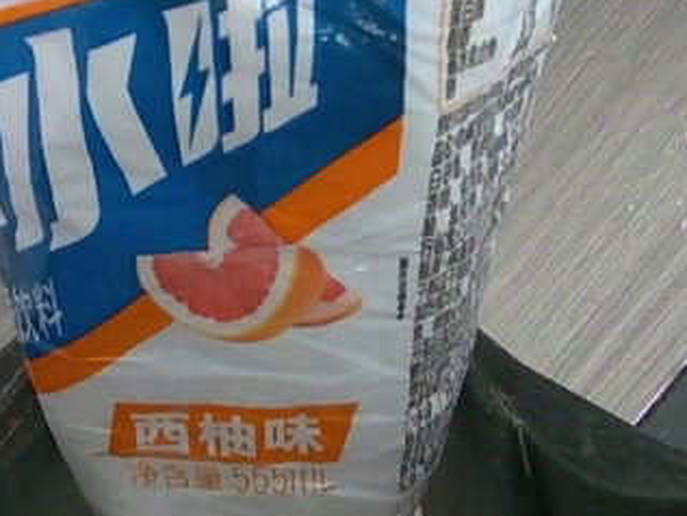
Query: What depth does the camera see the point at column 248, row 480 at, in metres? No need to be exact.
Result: I'd say 0.09 m.
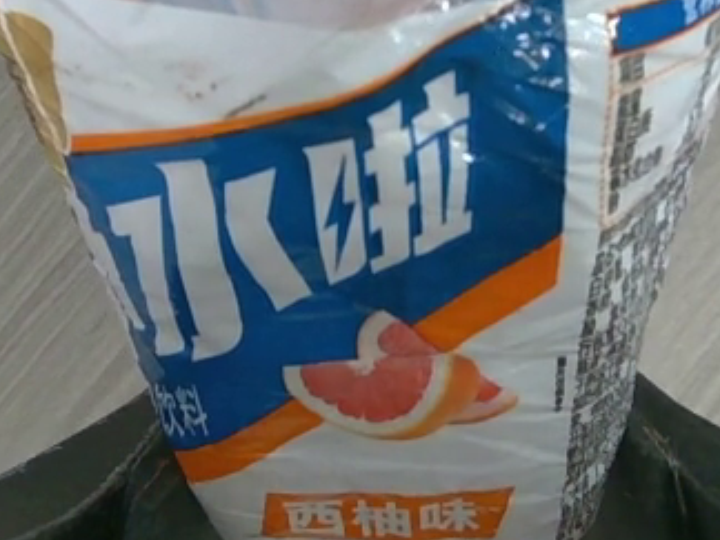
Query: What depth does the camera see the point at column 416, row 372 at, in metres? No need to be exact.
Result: I'd say 0.08 m.
